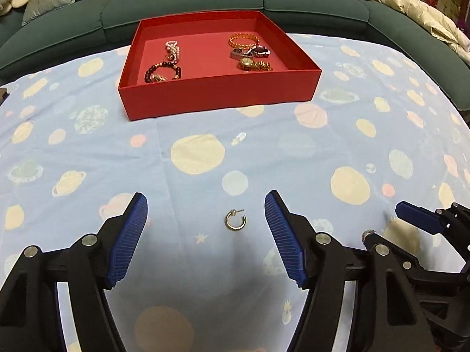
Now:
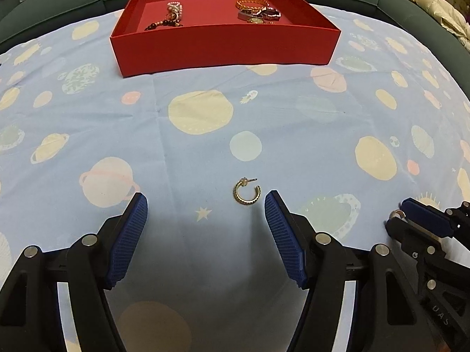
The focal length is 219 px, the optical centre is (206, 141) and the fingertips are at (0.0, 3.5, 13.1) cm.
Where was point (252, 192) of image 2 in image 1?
[239, 221]
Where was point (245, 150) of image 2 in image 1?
[234, 186]
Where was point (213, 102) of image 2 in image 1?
[208, 145]
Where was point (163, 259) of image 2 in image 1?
[171, 273]
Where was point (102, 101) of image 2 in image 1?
[112, 142]
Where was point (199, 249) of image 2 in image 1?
[198, 266]
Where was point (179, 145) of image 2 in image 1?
[180, 183]
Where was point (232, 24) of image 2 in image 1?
[224, 75]
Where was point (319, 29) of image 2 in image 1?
[301, 71]
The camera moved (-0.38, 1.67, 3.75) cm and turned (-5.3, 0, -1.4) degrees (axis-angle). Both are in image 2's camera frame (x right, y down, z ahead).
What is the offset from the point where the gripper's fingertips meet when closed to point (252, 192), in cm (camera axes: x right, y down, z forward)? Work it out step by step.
In image 1: (239, 221)
Lens distortion: too large to triangulate
Depth: about 14.0 cm
Right of the camera: about 3.0 cm
Down from the camera: about 3.4 cm
From the fingertips = (right, down, depth) - fingertips = (3.0, 3.4, 14.0) - (0.0, 3.5, 13.1) = (3.0, -0.1, 0.9) cm
Would the fingertips close on that exact spot? maybe
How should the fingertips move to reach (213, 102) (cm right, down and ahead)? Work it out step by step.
In image 1: (208, 145)
Lens distortion: small
With the camera's turn undone = (208, 145) rotated by (5.3, 0, 1.4) degrees = (208, 125)
Parallax in y = 125 - 102 = 23 px
Pixels from centre = 125 - 141 = -16 px
Depth = (focal length * move down - pixels from centre * move ahead) / parallax = (219 * 1.67 - (-16) * 3.75) / 23 = (365.73 - (-60)) / 23 = 425.73 / 23 = 18.5 cm
Right of the camera = (x - centre x) * depth / focal length = (213 - 206) * 18.5 / 219 = 0.6 cm
Down from the camera = (y - centre y) * depth / focal length = (102 - 141) * 18.5 / 219 = -3.3 cm
From the fingertips = (right, down, depth) - fingertips = (0.6, -3.3, 18.5) - (0.0, 3.5, 13.1) = (0.6, -6.8, 5.4) cm
Would the fingertips close on that exact spot? no
